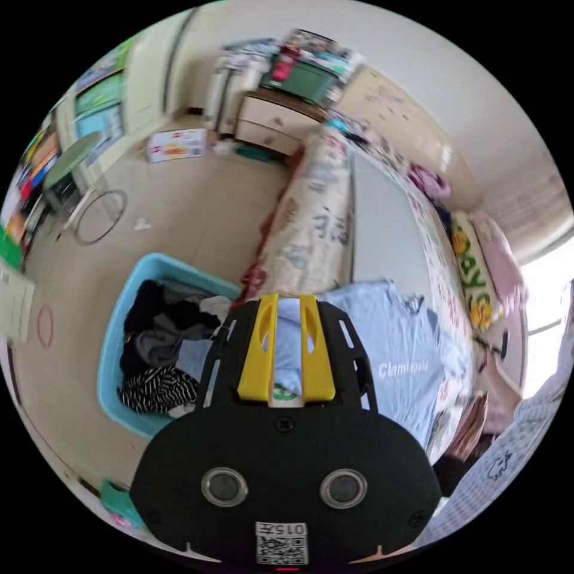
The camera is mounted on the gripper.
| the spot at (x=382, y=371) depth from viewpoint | 15 inches |
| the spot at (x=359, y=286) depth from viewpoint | 16 inches |
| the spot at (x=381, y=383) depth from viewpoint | 14 inches |
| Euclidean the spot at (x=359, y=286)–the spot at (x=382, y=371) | 9 inches |
